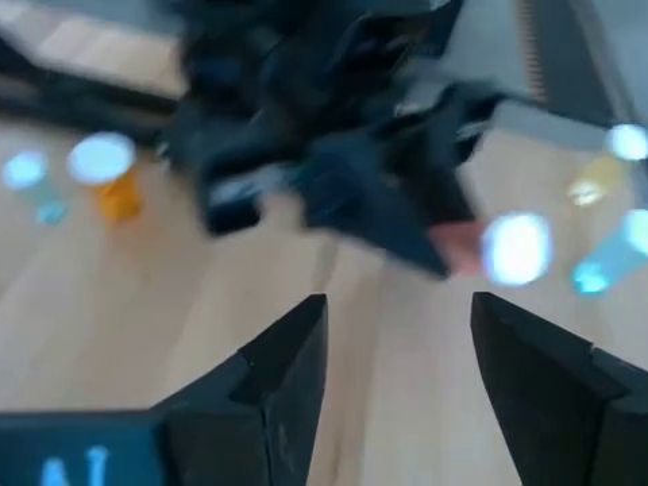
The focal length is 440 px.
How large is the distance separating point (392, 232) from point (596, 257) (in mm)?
152

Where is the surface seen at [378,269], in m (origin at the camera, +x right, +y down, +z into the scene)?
(0.055, 0.026, 0.432)

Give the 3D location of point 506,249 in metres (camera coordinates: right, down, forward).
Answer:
(0.070, 0.002, 0.161)

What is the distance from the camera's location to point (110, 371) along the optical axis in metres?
0.346

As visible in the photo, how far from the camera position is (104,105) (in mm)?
458

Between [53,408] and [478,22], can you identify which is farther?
[478,22]

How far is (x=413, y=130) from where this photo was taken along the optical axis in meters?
0.229

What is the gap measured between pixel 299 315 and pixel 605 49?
3.306 meters

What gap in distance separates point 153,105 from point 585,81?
255.9 cm

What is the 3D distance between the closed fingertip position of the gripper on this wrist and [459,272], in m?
0.096

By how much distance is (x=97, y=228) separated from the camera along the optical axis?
41.4 centimetres

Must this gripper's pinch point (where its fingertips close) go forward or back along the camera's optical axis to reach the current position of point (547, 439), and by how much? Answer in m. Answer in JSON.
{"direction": "back", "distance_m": 0.037}

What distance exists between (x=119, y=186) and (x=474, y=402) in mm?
335

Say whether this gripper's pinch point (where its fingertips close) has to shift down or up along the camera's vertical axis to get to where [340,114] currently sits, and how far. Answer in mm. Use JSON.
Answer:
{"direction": "up", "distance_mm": 82}

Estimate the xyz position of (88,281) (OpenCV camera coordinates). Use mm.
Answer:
(-197, 32, 385)

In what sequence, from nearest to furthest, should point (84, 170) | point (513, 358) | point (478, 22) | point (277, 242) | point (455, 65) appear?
1. point (513, 358)
2. point (84, 170)
3. point (277, 242)
4. point (455, 65)
5. point (478, 22)

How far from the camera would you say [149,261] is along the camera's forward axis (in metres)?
0.402

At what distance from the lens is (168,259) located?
406 millimetres

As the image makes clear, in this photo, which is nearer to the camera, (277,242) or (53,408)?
(53,408)

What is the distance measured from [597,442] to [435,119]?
0.627 ft

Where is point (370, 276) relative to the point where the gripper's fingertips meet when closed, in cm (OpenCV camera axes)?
(2.6, 1.5, 31.9)

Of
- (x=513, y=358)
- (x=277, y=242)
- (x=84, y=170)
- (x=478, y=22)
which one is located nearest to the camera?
(x=513, y=358)

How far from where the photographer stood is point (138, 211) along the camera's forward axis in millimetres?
430

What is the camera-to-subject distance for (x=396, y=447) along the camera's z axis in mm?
205

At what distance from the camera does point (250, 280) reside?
406 mm

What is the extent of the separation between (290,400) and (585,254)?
0.287 metres

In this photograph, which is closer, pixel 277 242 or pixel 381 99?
pixel 381 99
